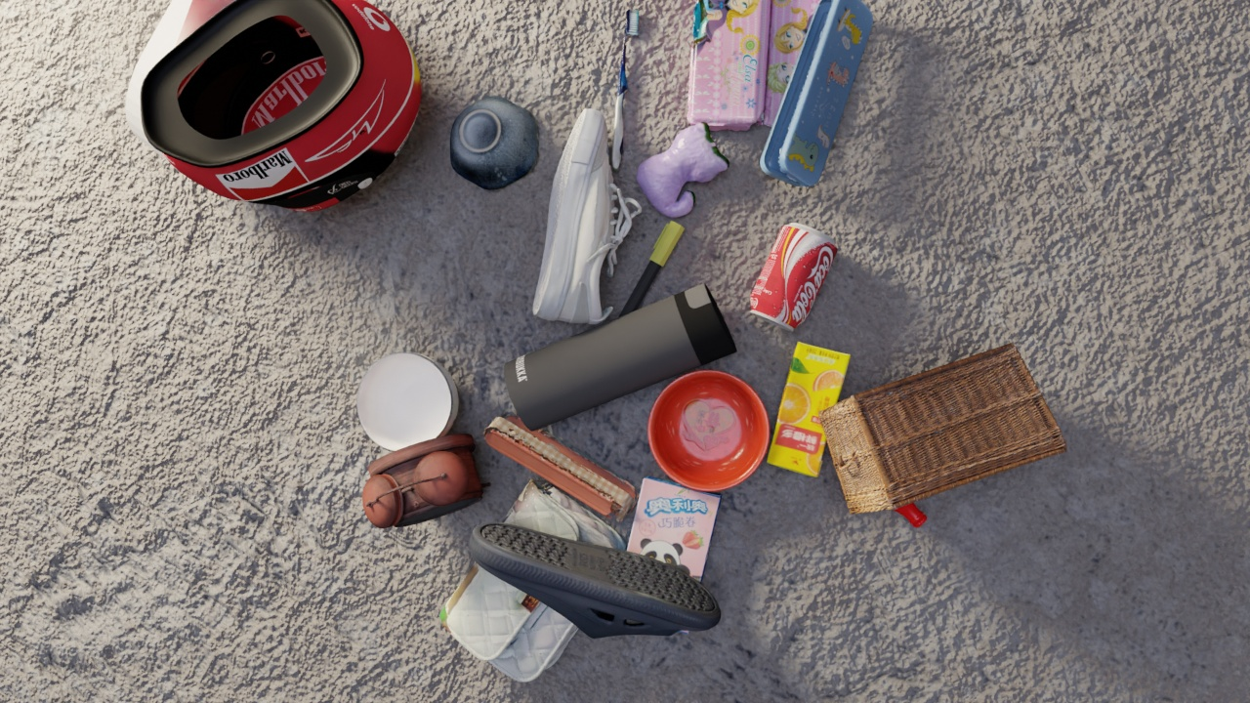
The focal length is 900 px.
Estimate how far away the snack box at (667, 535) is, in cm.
98.2
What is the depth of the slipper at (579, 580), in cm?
89.9
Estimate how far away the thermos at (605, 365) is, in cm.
97.6
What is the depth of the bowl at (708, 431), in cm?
97.4
